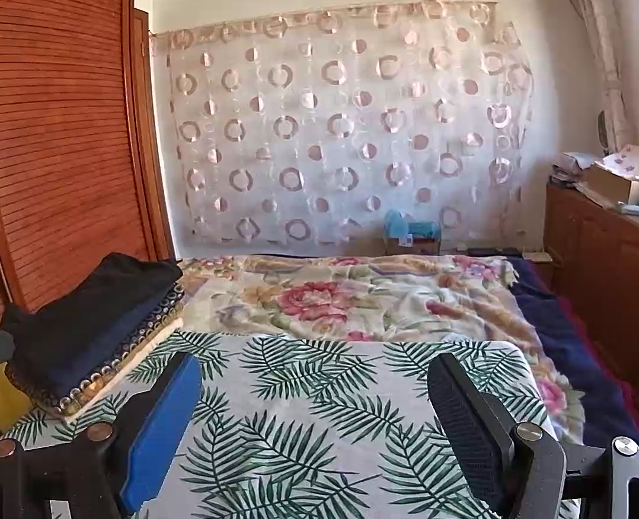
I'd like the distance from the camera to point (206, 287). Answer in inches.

50.7 inches

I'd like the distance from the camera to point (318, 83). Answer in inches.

73.7 inches

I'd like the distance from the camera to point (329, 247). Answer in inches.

86.2 inches

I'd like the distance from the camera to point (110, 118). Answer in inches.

41.9 inches

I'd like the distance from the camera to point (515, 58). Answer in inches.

63.6 inches

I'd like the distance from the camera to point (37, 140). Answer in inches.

29.7 inches

